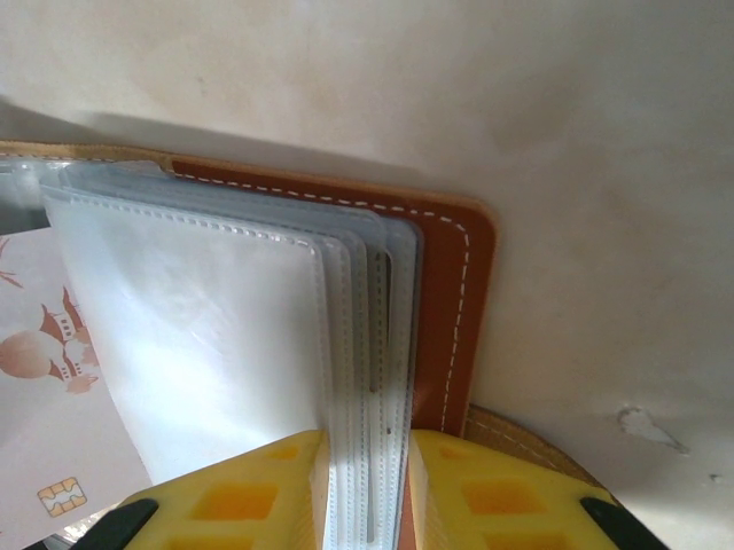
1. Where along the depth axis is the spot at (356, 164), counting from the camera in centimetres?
7.1
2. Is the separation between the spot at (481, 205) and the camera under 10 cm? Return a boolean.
True
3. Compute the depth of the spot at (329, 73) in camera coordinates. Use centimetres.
6.5
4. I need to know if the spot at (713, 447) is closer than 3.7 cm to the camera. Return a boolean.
False
